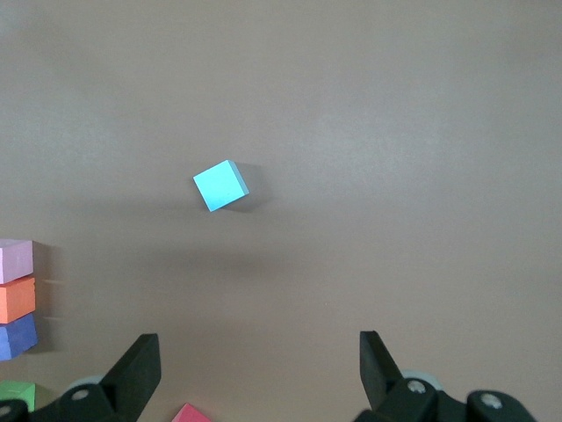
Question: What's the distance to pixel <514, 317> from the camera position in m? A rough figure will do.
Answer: Maybe 0.57 meters.

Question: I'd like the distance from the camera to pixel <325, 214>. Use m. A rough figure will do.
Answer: Depth: 0.57 meters.

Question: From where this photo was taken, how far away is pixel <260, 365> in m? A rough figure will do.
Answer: Its depth is about 0.60 meters.

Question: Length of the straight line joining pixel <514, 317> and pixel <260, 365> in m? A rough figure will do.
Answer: Approximately 0.44 meters.

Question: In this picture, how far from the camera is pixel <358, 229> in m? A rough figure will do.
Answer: Somewhere near 0.57 meters.

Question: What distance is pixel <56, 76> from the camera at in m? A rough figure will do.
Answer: Somewhere near 0.57 meters.

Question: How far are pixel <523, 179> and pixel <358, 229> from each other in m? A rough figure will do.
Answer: My estimate is 0.28 meters.

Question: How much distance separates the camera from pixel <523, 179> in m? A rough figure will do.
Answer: 0.55 meters.

